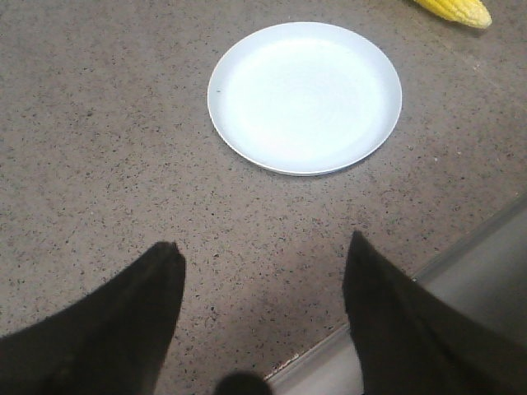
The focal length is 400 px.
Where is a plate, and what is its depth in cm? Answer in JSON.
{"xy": [305, 95], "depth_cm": 40.0}
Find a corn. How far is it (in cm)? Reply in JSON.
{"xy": [471, 12], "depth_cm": 41.5}
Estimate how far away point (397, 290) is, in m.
0.088
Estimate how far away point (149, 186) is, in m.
0.364
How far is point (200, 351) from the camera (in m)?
0.297
